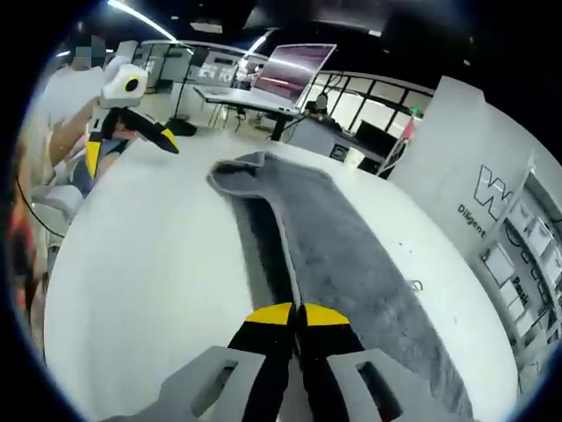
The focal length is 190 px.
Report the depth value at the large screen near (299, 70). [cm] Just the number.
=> 41.9
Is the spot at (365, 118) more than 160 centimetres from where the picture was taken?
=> yes
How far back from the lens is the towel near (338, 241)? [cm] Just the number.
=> 27.2
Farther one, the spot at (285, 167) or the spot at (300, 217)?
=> spot at (285, 167)
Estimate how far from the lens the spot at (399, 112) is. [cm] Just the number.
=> 281.1
